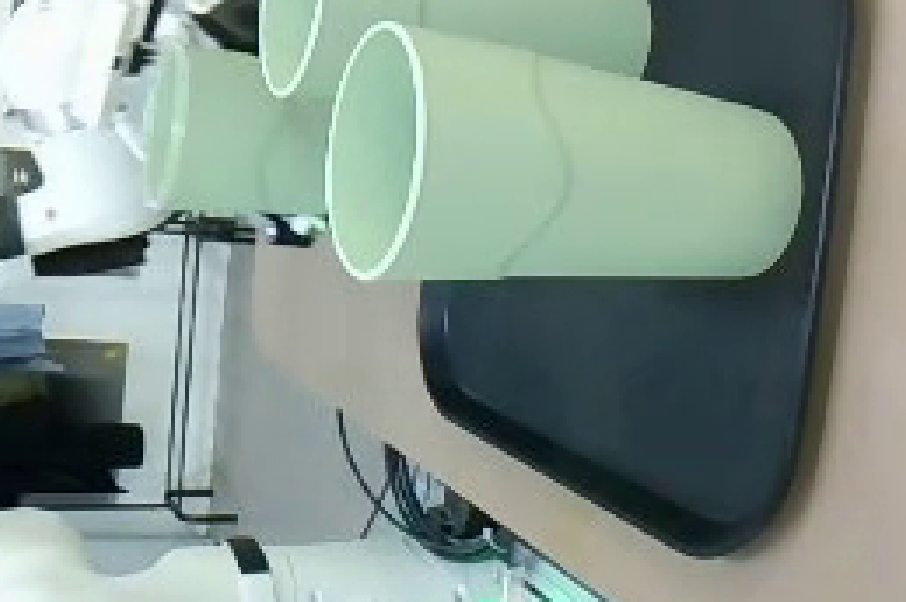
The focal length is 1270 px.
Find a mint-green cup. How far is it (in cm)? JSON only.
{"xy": [487, 159], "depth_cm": 38.7}
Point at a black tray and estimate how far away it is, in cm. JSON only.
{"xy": [652, 393], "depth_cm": 53.7}
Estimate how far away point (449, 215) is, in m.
0.39
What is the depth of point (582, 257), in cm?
42.7
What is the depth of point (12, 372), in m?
4.20
